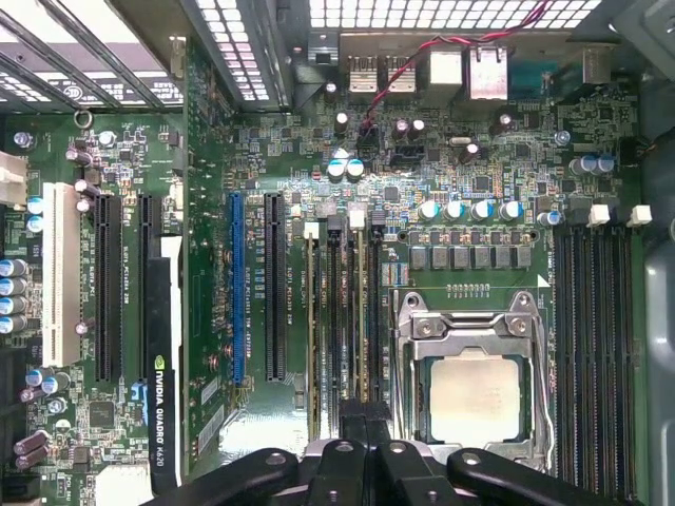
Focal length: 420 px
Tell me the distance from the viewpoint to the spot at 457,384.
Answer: I'd say 20.1 cm.
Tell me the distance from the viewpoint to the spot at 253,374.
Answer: I'd say 20.7 cm.
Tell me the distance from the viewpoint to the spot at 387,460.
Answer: I'd say 10.9 cm.
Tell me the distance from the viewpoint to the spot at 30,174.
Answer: I'd say 20.6 cm.
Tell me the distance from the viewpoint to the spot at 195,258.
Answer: I'd say 14.4 cm.
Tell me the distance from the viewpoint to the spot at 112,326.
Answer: I'd say 20.2 cm.
